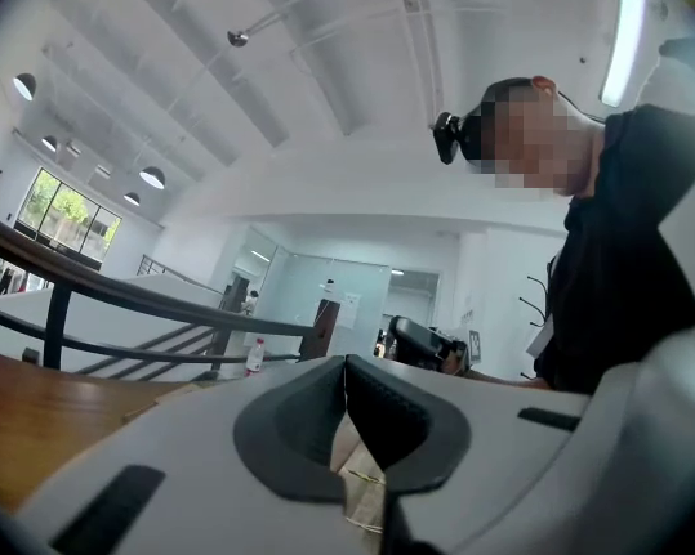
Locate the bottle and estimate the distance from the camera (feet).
column 253, row 356, 2.7 feet
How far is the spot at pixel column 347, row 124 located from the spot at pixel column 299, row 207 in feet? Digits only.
4.9
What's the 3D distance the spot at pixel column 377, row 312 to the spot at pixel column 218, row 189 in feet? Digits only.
14.2
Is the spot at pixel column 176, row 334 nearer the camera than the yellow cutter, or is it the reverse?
Can't see any yellow cutter.
